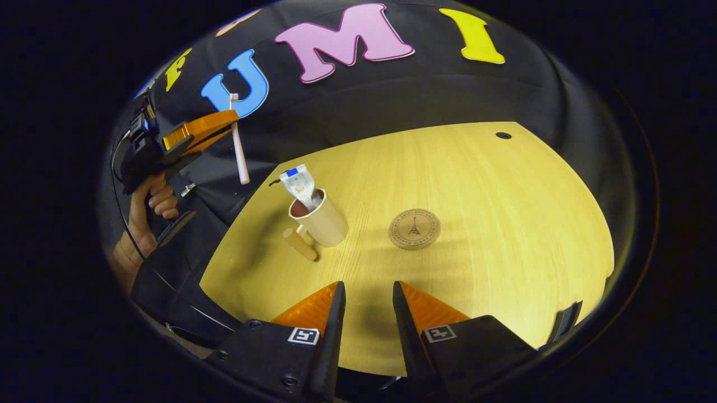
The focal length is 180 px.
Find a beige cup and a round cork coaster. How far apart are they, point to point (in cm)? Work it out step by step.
Beige cup: pixel (322, 223), depth ≈ 30.6 cm
Round cork coaster: pixel (414, 230), depth ≈ 30.5 cm
Difference in the image plane ≈ 16.3 cm
Depth difference = 30.6 − 30.5 = 0.1 cm
Total distance = √(difference in the image plane² + depth difference²) = √(16.3² + 0.1²) = 16.3 cm
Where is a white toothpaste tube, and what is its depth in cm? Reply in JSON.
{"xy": [297, 179], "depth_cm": 26.6}
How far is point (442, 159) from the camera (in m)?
0.431
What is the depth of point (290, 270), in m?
0.340
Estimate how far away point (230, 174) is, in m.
0.720
